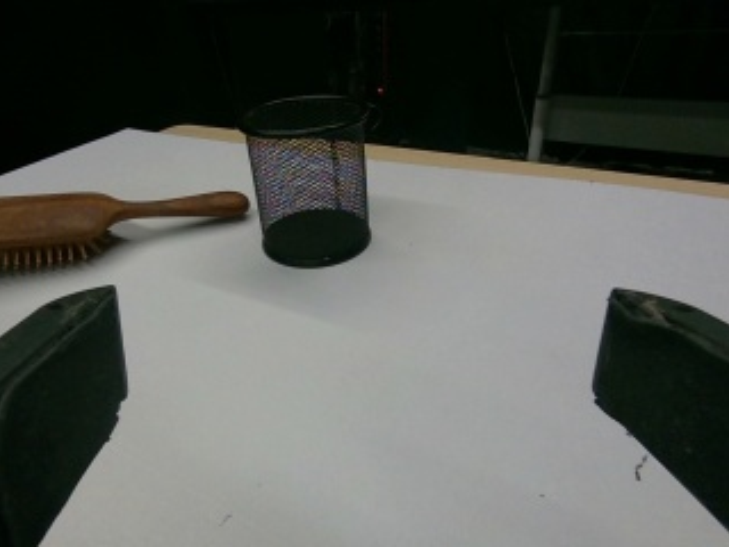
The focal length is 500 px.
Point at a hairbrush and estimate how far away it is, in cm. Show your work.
Location: (48, 226)
Endpoints: (82, 192), (86, 258)
Span in the image = √((86 - 82)² + (258 - 192)²) = 66 px
Real span ≈ 5.2 cm
Depth = focal length × real span / span in the image = 500 × 5.2 / 66 = 39.4 cm
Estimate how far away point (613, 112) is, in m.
1.431
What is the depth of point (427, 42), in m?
1.890
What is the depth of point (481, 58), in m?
1.817
